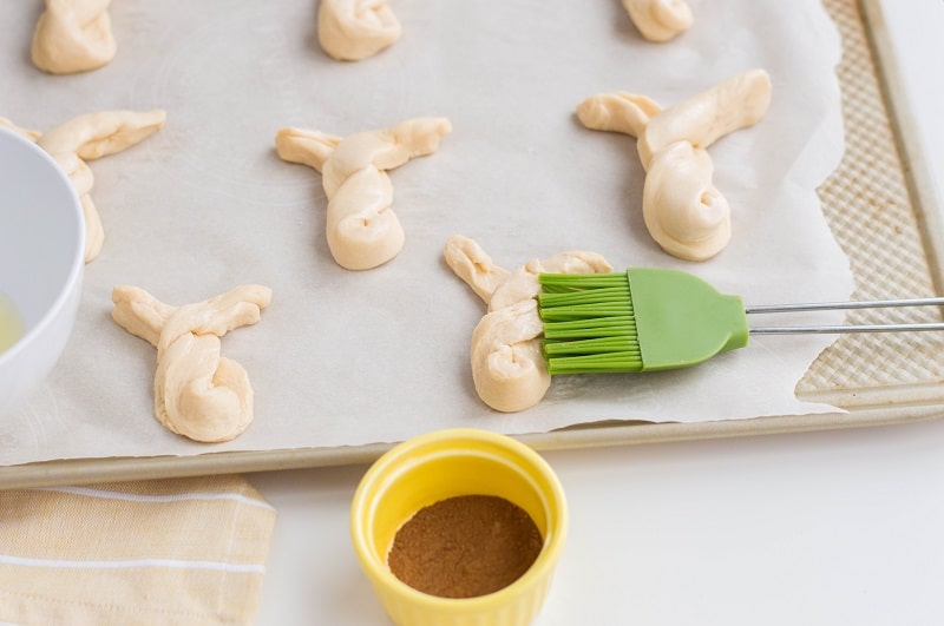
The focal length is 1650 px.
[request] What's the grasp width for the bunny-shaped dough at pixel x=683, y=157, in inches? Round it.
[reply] about 3 in
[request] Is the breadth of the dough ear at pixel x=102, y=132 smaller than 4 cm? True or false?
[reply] true
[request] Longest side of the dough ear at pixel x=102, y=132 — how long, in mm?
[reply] about 50 mm
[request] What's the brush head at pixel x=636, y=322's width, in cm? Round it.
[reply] about 4 cm
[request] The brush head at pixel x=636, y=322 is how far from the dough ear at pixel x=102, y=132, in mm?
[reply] about 226 mm
